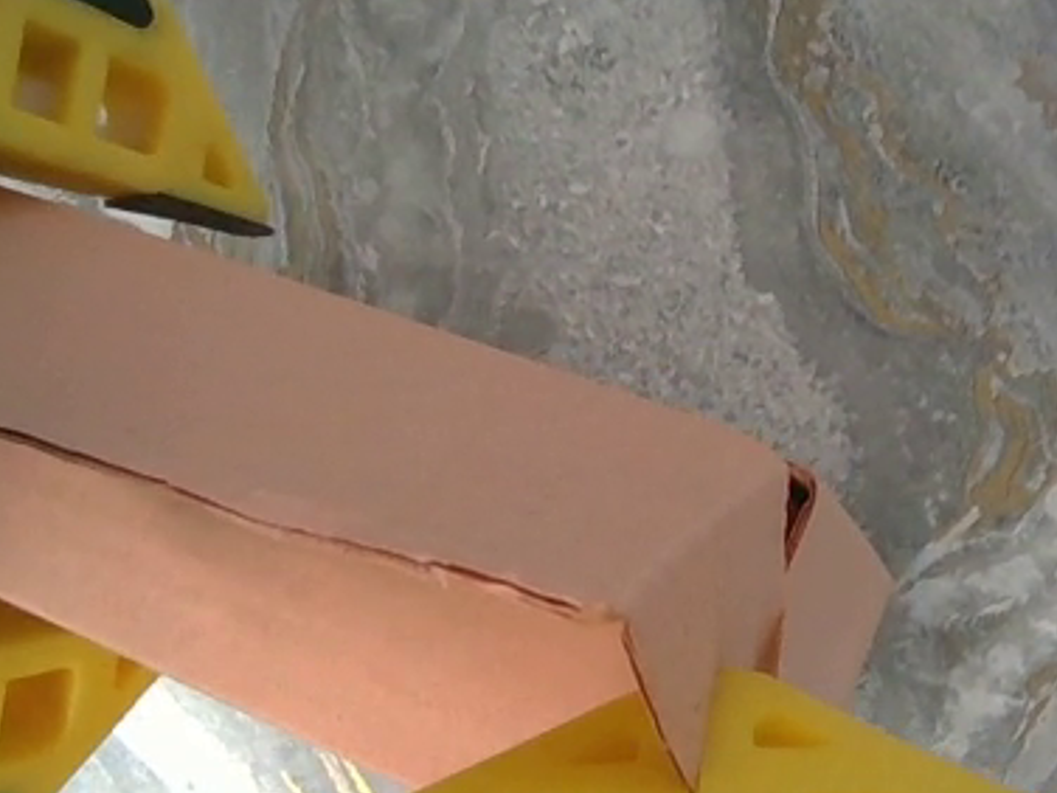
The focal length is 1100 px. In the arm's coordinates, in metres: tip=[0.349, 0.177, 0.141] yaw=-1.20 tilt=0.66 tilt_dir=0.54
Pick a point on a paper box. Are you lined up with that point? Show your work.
Paper box: pixel (465, 507)
Where the gripper would land if it went straight down: (776, 637)
Gap right in the picture ≈ -0.015 m
Gap up in the picture ≈ 0.020 m
Picture right, in the arm's axes = (cos(yaw), sin(yaw)) = (cos(-1.20), sin(-1.20)) = (0.362, -0.932)
Picture up, in the arm's axes = (-sin(yaw), cos(yaw)) = (0.932, 0.362)
Move = gap right · picture right + gap up · picture up = -0.015 · (0.362, -0.932) + 0.020 · (0.932, 0.362) = (0.013, 0.021) m
New position = tip + move = (0.349, 0.177) + (0.013, 0.021) = (0.362, 0.198) m
Distance to move = √(0.013² + 0.021²) = 0.025 m
Lined up (within 0.02 m)? 0.025 ≥ 0.02, so no
